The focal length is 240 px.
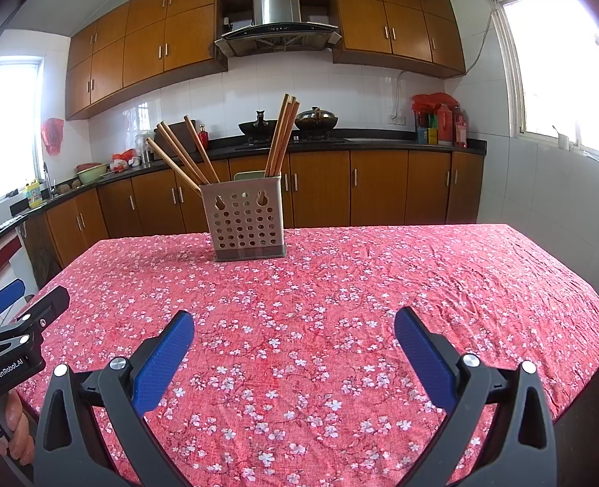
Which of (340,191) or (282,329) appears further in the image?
(340,191)

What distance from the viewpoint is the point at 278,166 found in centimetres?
34.0

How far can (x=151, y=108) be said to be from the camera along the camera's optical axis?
1600mm

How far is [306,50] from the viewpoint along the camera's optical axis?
1.506 m

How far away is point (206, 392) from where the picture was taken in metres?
0.183

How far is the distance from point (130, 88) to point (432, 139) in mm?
2471

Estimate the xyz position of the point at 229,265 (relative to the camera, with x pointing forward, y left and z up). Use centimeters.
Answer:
(40.0, 12.0, -3.7)

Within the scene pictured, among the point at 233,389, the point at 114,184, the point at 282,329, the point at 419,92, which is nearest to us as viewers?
the point at 233,389

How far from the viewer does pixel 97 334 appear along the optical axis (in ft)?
0.746

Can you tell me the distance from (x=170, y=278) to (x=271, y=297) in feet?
0.604

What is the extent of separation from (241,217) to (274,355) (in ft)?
0.741

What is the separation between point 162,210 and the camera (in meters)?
1.449

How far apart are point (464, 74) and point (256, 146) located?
1852 millimetres

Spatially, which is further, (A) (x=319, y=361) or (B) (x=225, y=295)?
(B) (x=225, y=295)

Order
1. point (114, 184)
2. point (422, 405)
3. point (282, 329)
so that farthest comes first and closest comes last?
1. point (114, 184)
2. point (282, 329)
3. point (422, 405)

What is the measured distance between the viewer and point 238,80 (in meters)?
1.588

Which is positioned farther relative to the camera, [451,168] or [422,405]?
[451,168]

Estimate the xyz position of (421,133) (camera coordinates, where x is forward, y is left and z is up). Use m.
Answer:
(1.665, -1.015, 0.902)

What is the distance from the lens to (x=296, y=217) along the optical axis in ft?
5.048

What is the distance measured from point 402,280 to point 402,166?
4.342 ft

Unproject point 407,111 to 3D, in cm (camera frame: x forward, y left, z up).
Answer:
(174.1, -95.8, 115.5)

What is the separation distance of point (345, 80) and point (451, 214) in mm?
1364

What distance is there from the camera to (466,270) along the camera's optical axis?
338 mm
